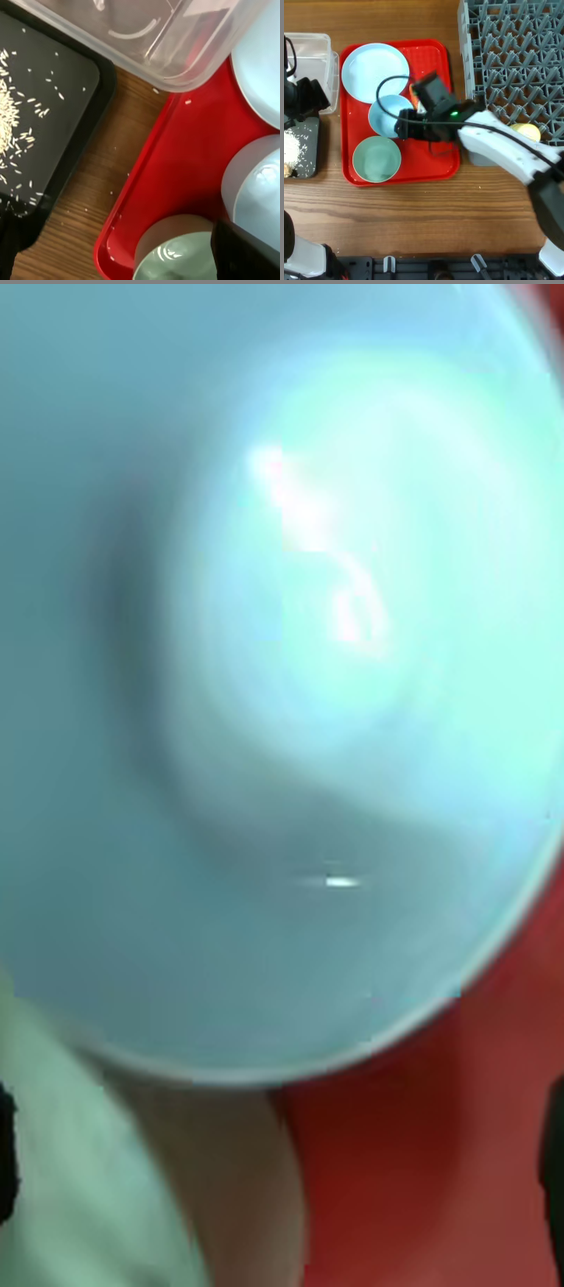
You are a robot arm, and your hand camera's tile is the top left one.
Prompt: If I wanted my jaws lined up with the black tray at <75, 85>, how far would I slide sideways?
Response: 33 millimetres left

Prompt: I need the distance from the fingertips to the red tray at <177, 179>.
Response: 169 millimetres

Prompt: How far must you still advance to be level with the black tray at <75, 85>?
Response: 142 millimetres

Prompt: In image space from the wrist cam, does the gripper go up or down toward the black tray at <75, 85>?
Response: Up

